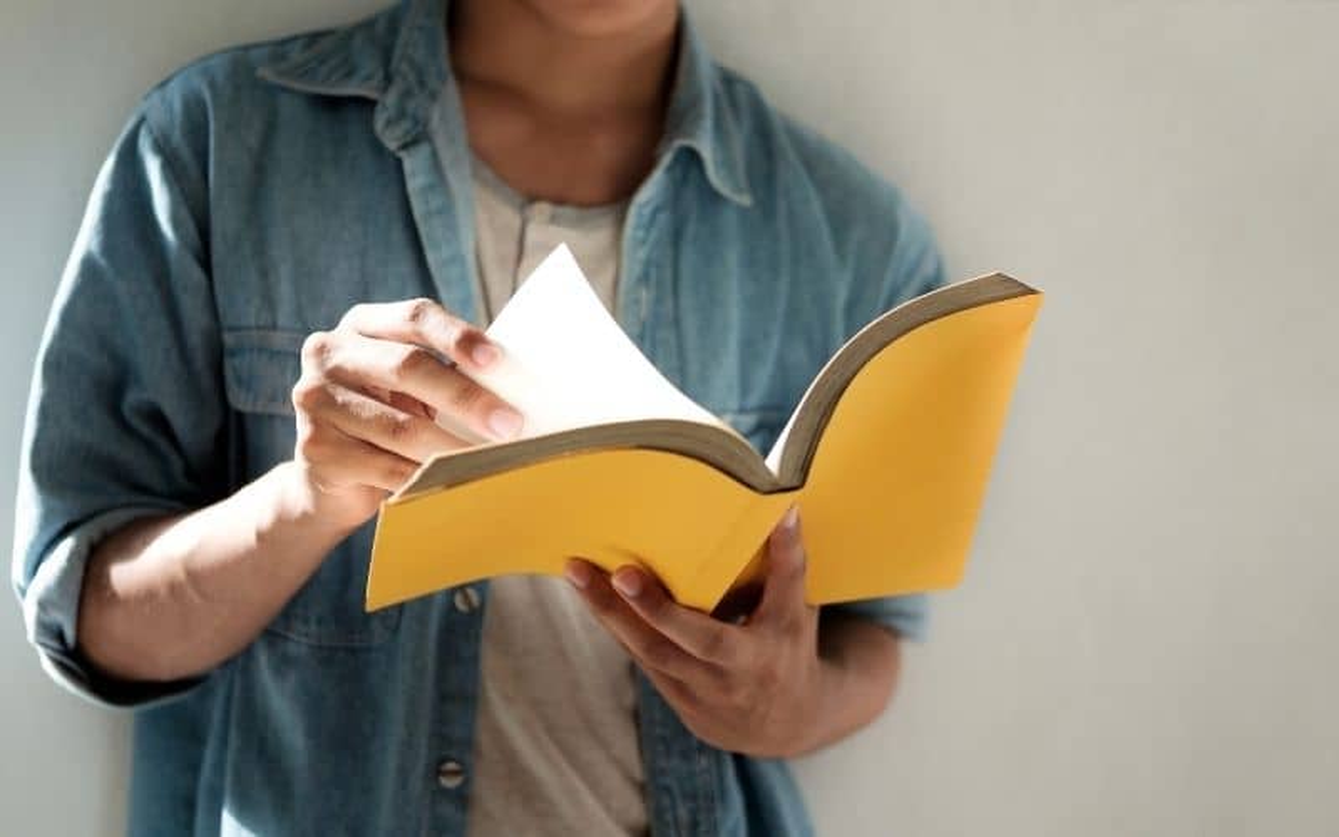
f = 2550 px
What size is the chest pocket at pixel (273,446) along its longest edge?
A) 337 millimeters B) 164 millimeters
B
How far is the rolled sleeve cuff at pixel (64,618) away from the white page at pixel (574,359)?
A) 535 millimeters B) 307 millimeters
B
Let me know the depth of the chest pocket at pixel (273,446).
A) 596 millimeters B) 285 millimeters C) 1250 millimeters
C
